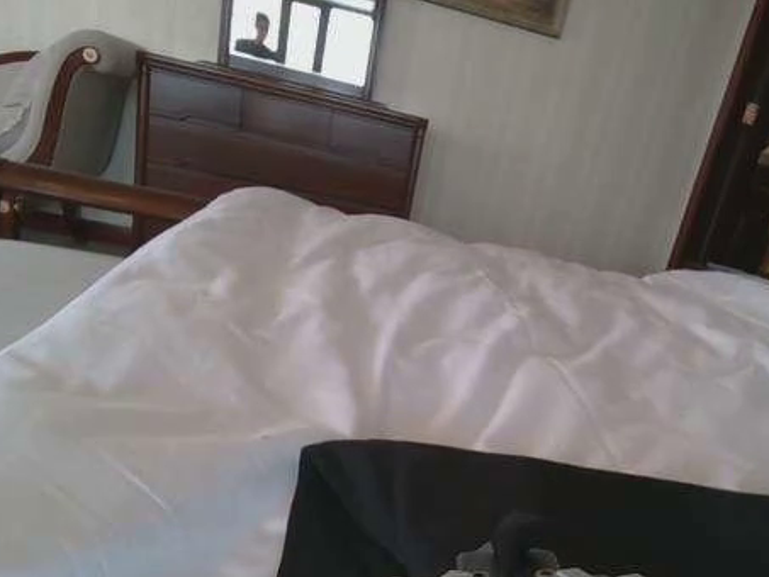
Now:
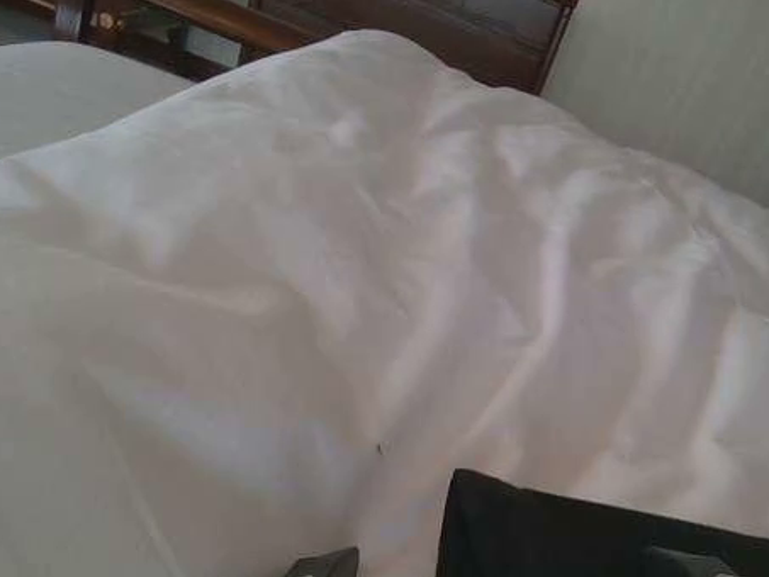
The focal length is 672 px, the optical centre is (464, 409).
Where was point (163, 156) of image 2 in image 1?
[97, 332]
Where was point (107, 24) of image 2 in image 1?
[5, 209]
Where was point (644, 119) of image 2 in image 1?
[510, 208]
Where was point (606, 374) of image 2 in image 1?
[411, 415]
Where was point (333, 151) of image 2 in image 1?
[212, 304]
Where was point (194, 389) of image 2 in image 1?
[139, 452]
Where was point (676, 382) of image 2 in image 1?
[464, 413]
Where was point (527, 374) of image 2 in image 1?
[352, 423]
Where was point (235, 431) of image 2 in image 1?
[164, 469]
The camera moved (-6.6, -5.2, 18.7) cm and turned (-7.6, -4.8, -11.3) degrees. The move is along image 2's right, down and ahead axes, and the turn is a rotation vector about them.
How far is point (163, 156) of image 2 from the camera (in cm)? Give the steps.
In image 1: (97, 332)
Lens distortion: small
With the camera's turn undone = (97, 332) rotated by (7.6, 4.8, 11.3) degrees = (187, 180)
Shift in x = 187 - 163 = 24 px
Pixels from centre = 187 - 464 = -277 px
Depth = (focal length · move right - pixels from centre · move ahead) / shift = (672 · (-6.6) - (-277) · 18.7) / 24 = (-4435.2 - (-5179.9)) / 24 = 744.7 / 24 = 31.0 cm
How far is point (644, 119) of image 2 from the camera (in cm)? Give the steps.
In image 1: (510, 208)
Lens distortion: small
With the camera's turn undone = (510, 208) rotated by (7.6, 4.8, 11.3) degrees = (621, 123)
Shift in x = 621 - 644 = -23 px
Pixels from centre = 621 - 464 = 157 px
Depth = (focal length · move right - pixels from centre · move ahead) / shift = (672 · (-6.6) - 157 · 18.7) / (-23) = (-4435.2 - 2935.9) / (-23) = -7371.1 / (-23) = 320.5 cm
